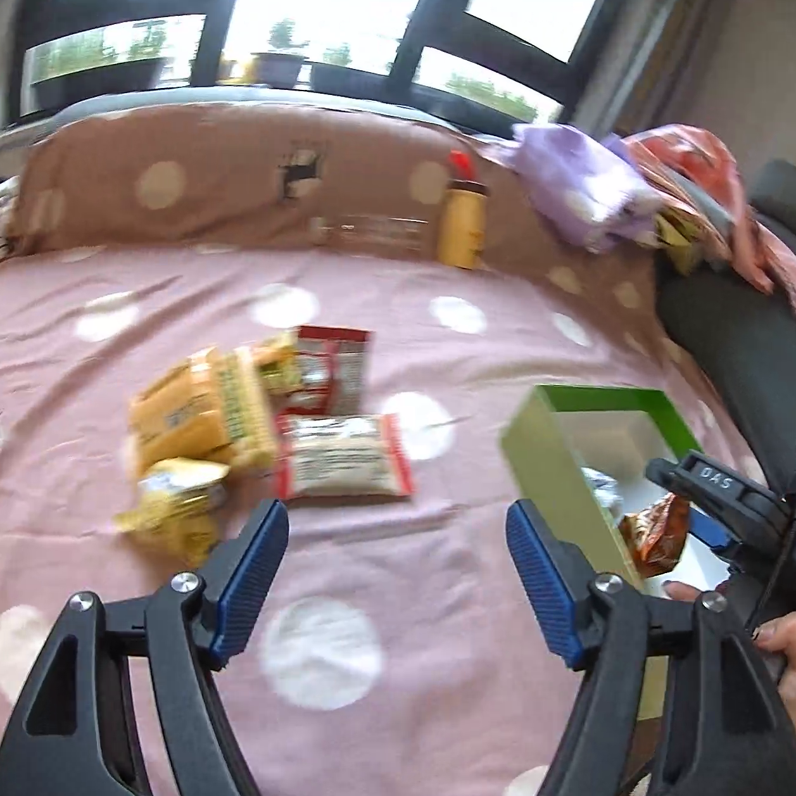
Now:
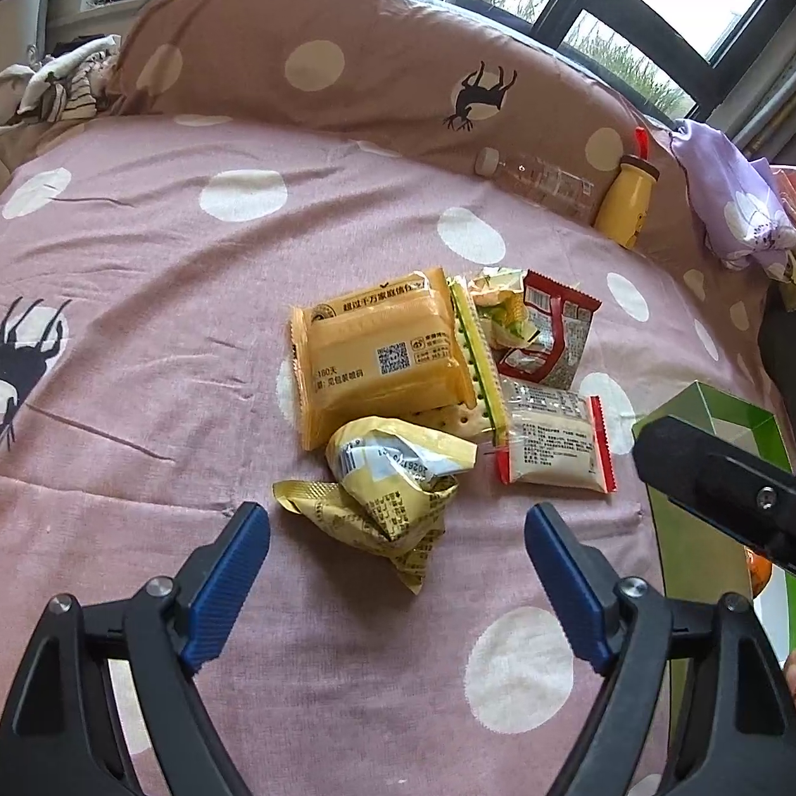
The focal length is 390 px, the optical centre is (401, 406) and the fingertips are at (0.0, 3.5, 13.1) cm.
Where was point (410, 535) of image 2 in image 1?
[170, 538]
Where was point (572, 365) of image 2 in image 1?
[353, 392]
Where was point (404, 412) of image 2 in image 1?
[194, 454]
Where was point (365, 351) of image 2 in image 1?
[161, 418]
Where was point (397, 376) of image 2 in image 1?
[177, 431]
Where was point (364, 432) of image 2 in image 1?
[152, 473]
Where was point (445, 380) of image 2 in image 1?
[206, 427]
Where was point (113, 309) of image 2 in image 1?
[24, 417]
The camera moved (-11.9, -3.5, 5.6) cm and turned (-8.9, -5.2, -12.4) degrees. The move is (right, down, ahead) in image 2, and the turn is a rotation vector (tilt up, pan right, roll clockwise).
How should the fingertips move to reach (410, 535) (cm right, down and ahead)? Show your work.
Match in image 1: (170, 538)
Lens distortion: too large to triangulate
Estimated depth ≈ 13.1 cm
Right of the camera ≈ 0.3 cm
Down from the camera ≈ 4.5 cm
From the fingertips = (right, down, depth) - fingertips = (0.3, 4.5, 13.1) - (0.0, 3.5, 13.1) = (0.3, 1.0, 0.0) cm
Would the fingertips close on that exact spot? maybe
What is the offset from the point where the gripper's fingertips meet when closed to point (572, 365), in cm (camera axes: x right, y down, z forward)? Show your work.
Match in image 1: (353, 392)
Lens distortion: too large to triangulate
Estimated depth ≈ 24.7 cm
Right of the camera ≈ 11.7 cm
Down from the camera ≈ -2.8 cm
From the fingertips = (right, down, depth) - fingertips = (11.7, -2.8, 24.7) - (0.0, 3.5, 13.1) = (11.7, -6.3, 11.6) cm
Would the fingertips close on that exact spot? no
